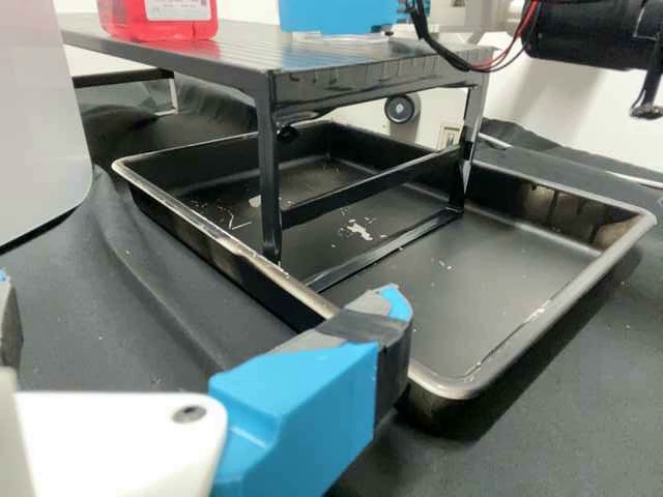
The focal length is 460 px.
I'd like to know the distance between the spot at 411,130 and the shelf @ 310,62. Tell me briefly.
approx 338 millimetres
For this image, determine the depth of the spot at 529,472. Tell me briefly.
Estimated at 218 millimetres.
closer one? the spot at 161,261 / the shelf @ 310,62
Tell me briefly.
The shelf @ 310,62, I think.
Please tell me the depth of the spot at 39,305 as seen from the camera. Answer in a sentence.
I'd estimate 312 millimetres.
Pick the nearer of the spot at 553,192 and the spot at 184,60. Tell me briefly.
the spot at 184,60
With the spot at 179,260 as zero, what's the depth of the spot at 411,130? Answer in a sentence.
Depth difference is 217 millimetres.
Not the pixel distance, the real one: how far is the spot at 179,260 from the spot at 39,305? Tell me briefly.
About 97 millimetres apart.
